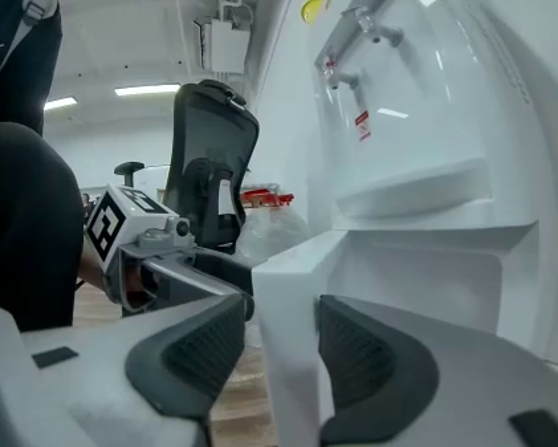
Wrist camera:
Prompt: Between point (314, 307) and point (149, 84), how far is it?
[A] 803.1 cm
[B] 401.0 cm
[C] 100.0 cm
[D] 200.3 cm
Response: [B]

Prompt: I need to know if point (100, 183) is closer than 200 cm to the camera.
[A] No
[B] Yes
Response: [A]

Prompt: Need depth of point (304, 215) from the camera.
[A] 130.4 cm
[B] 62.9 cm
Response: [A]

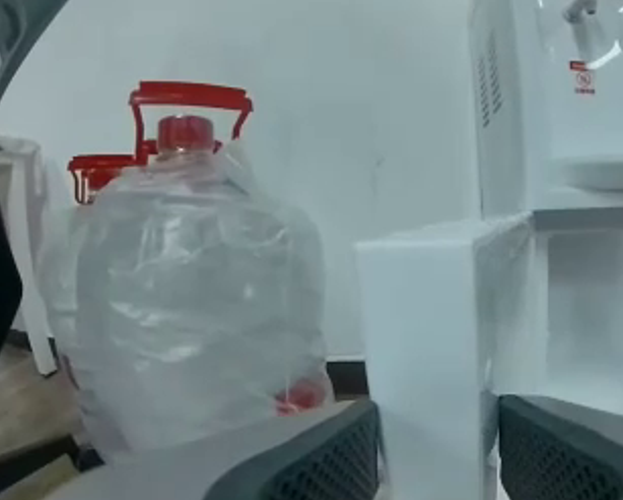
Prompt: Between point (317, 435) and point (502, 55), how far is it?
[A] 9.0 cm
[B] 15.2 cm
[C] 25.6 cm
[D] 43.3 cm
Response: [D]

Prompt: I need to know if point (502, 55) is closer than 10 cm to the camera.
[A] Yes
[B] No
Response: [B]

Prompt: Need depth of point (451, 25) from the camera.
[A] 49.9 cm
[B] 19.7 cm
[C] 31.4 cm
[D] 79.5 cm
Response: [A]

